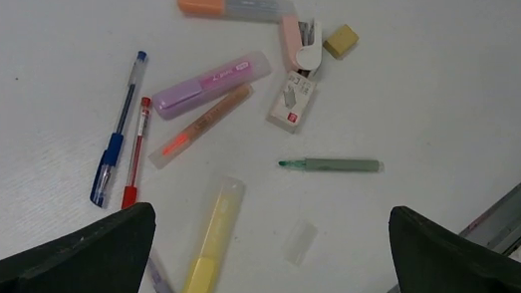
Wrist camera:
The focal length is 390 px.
**In a swap of the purple marker located at (x=171, y=102) and the white eraser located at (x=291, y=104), is the white eraser's trip across the image toward the left or right?
[A] left
[B] right**
A

**If the camera turned away from the purple marker located at (x=171, y=102) by mistake, from which edge of the view would the purple marker located at (x=171, y=102) leave, right or left?
[A] right
[B] left**
B

**Which way does the red pen located at (x=130, y=188) slide in the picture if it's pulled toward the white eraser, right or left?
[A] left
[B] right**
B

**Zoomed in at the top of this image and scrolling down, which of the yellow marker located at (x=202, y=275) or the grey-green pen located at (x=309, y=163) comes into view first?
[A] the grey-green pen
[B] the yellow marker**
A

**If this photo were flipped horizontally, which side of the red pen located at (x=130, y=188) would the grey-green pen located at (x=309, y=163) appear on, right or left?
[A] right
[B] left**
B

**If the grey-green pen located at (x=309, y=163) and the yellow marker located at (x=202, y=275) exchange spots in this image, where does the yellow marker located at (x=202, y=275) sit relative to the grey-green pen located at (x=309, y=163), left or right?
[A] right
[B] left**
A

